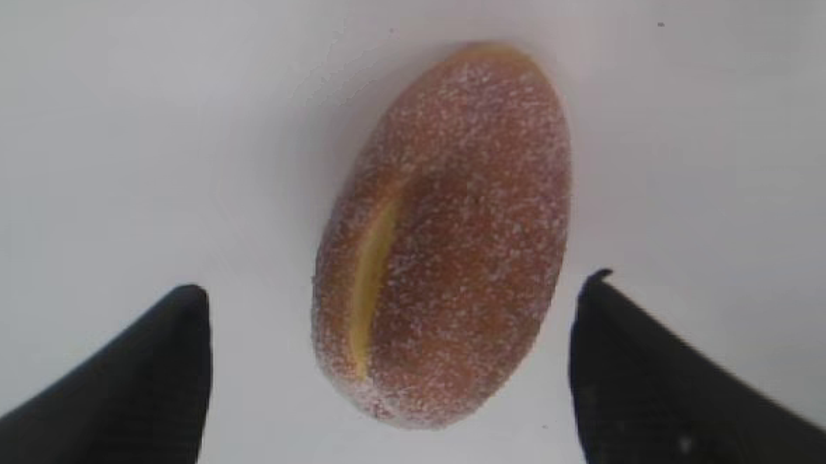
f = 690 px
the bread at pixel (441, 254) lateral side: right
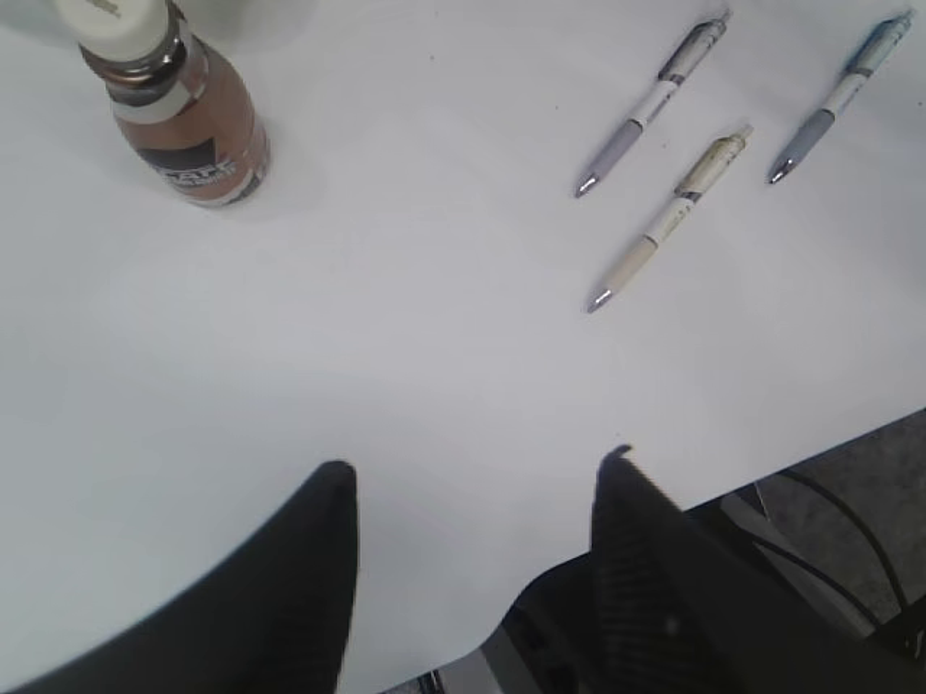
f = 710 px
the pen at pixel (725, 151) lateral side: right
